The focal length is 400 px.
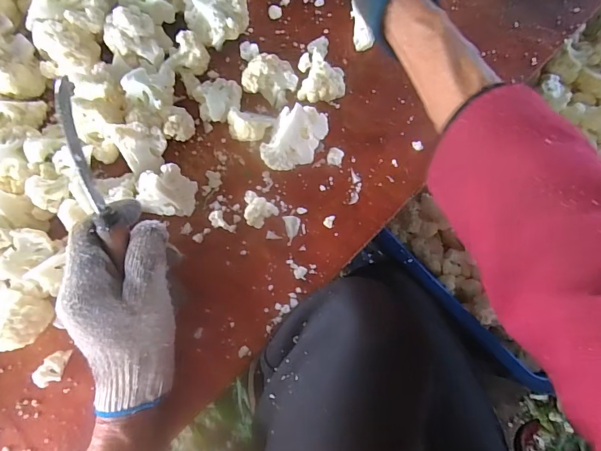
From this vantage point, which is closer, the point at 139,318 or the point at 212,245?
the point at 139,318

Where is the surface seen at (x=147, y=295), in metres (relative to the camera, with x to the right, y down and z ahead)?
(-0.103, 0.047, 0.269)

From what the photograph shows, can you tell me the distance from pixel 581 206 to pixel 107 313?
0.29 m

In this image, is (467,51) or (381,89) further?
(381,89)

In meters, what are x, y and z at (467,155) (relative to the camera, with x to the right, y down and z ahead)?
(0.113, -0.047, 0.269)

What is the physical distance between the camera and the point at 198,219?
0.36 m

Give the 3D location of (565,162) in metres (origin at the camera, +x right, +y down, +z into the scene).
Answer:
(0.155, -0.037, 0.234)

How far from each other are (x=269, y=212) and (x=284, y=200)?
22mm

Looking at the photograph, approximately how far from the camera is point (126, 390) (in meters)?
0.27

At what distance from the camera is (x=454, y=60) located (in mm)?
286

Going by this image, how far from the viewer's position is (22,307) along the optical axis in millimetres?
310

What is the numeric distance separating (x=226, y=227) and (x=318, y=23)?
0.784 feet

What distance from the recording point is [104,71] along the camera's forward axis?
355mm

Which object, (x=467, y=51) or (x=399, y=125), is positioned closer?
(x=467, y=51)

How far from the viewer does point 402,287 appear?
439 mm

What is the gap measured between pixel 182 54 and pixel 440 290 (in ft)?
1.17

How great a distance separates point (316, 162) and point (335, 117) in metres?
0.05

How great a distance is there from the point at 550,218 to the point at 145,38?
368mm

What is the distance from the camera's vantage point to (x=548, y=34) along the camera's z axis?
417 mm

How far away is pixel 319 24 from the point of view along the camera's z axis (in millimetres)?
420

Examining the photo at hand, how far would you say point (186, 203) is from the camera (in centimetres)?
35.1

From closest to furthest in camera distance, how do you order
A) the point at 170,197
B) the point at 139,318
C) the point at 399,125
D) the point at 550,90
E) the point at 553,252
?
1. the point at 553,252
2. the point at 139,318
3. the point at 170,197
4. the point at 399,125
5. the point at 550,90

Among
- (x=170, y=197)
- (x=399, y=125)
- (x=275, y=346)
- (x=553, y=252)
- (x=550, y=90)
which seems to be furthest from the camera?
(x=550, y=90)
